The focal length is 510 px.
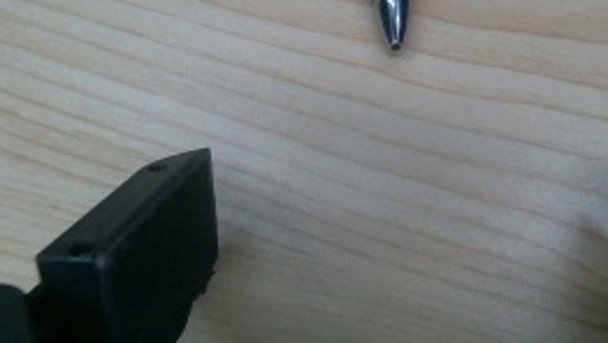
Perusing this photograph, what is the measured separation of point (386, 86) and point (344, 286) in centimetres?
4.8

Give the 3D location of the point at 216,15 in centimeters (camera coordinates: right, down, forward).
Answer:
(-2.2, -4.1, 13.3)

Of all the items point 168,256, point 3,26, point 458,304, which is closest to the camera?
point 168,256

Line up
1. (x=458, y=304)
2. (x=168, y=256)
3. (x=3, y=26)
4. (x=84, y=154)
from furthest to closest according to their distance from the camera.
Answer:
(x=3, y=26)
(x=84, y=154)
(x=458, y=304)
(x=168, y=256)

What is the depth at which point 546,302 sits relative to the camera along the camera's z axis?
0.096m

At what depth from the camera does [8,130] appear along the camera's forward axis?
125 mm

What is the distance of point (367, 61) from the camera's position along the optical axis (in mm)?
122

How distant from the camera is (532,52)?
11.8 centimetres

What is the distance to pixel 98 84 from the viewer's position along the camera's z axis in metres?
0.128

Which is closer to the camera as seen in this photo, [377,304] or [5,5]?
[377,304]

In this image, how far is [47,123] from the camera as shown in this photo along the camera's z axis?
124 millimetres

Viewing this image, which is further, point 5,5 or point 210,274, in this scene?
point 5,5

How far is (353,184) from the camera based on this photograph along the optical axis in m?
0.110

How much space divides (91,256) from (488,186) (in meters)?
0.078

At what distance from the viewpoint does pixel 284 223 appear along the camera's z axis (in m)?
0.108

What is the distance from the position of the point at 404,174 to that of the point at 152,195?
0.181ft

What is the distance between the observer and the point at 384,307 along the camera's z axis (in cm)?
9.9

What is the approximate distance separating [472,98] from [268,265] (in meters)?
0.060

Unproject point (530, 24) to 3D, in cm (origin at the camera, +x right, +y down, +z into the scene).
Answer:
(5.8, -3.8, 12.2)

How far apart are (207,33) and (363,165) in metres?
0.054

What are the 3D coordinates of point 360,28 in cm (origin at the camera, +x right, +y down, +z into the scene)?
(1.5, -3.6, 12.6)

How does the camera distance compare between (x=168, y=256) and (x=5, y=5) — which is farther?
(x=5, y=5)

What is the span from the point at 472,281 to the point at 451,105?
0.134ft
